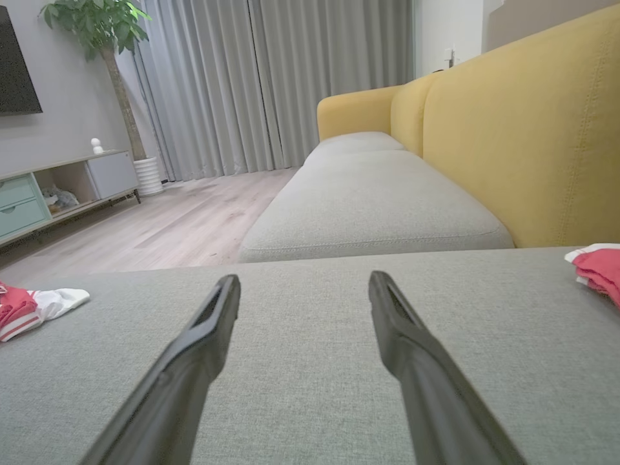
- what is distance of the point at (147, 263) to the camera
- The depth is 1559 mm.
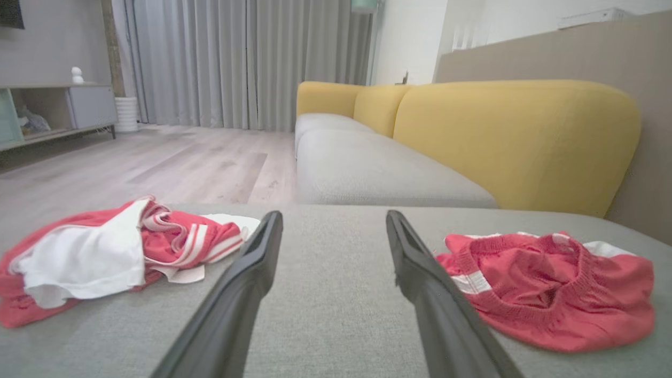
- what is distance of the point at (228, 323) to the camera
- The depth is 60 mm.
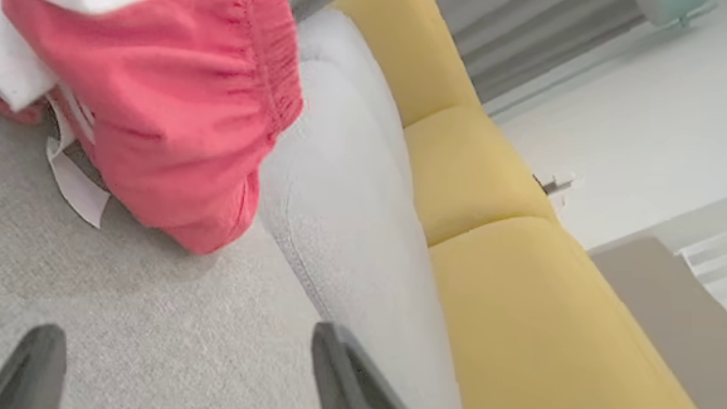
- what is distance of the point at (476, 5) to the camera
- The depth is 3726 mm.
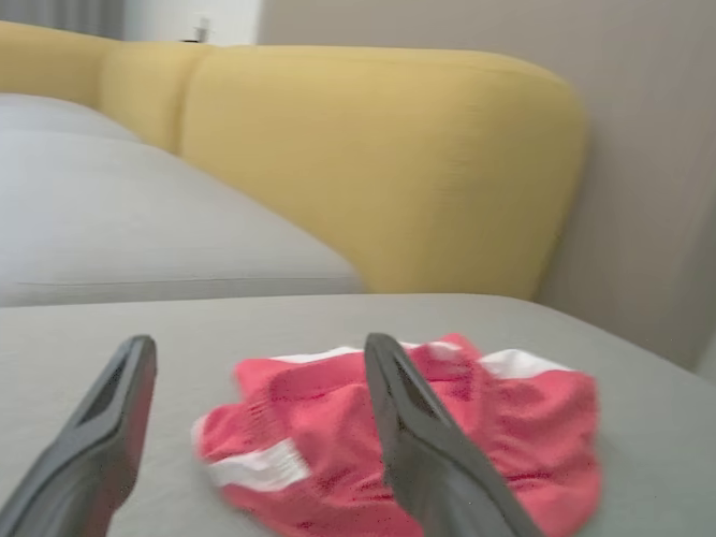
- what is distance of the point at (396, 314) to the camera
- The depth is 550 mm.
